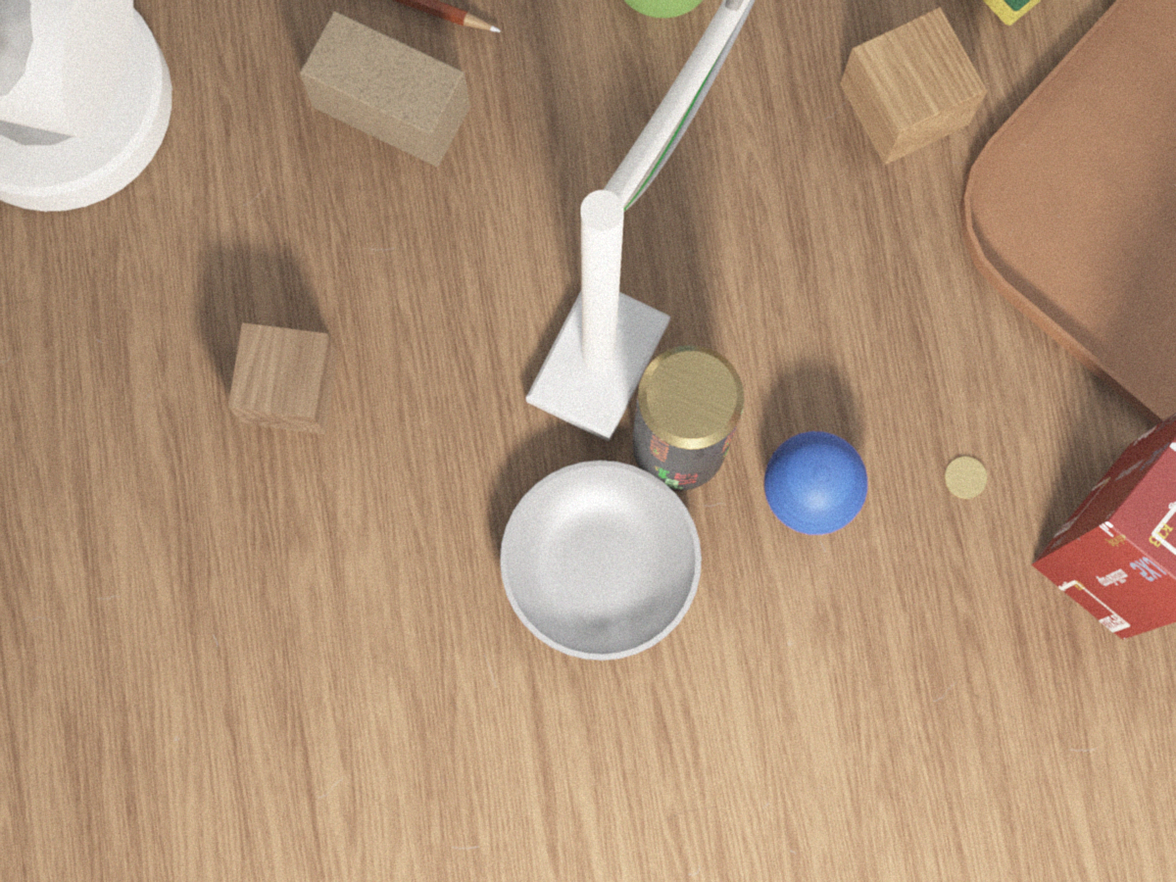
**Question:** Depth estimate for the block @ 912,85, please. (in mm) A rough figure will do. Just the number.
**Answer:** 1070

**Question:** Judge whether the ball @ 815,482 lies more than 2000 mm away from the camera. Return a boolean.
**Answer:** False

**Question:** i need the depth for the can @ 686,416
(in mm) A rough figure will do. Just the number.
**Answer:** 954

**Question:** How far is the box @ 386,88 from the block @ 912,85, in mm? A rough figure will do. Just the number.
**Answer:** 293

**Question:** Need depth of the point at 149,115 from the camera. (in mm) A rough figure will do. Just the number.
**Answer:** 1090

